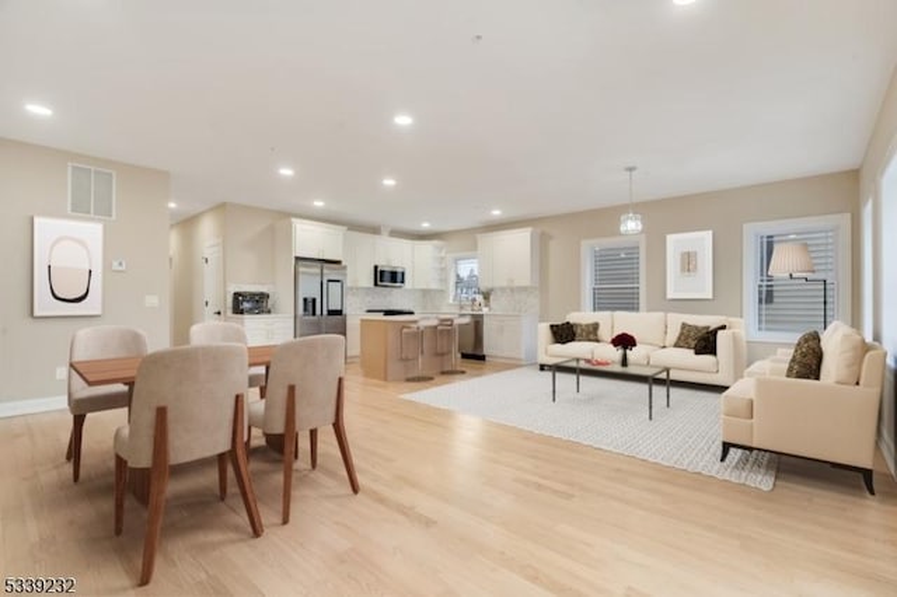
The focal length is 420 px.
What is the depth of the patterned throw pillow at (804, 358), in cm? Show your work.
Endpoints: (810, 330), (810, 380)
Real span ≈ 33.8 cm
Span in pixels = 380 - 330 = 50 px
Distance = focal length · real span / span in pixels = 420 · 33.8 / 50 = 283.9 cm
